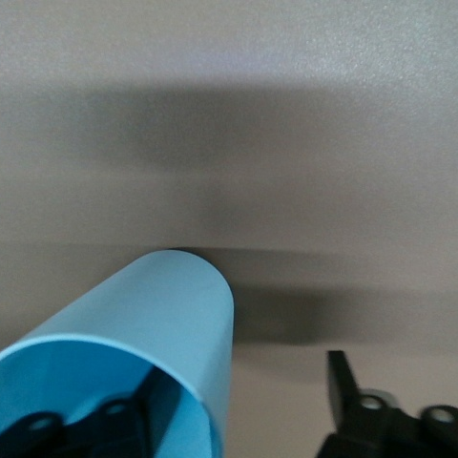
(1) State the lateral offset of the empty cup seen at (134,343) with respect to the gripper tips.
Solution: Left by 33 millimetres.
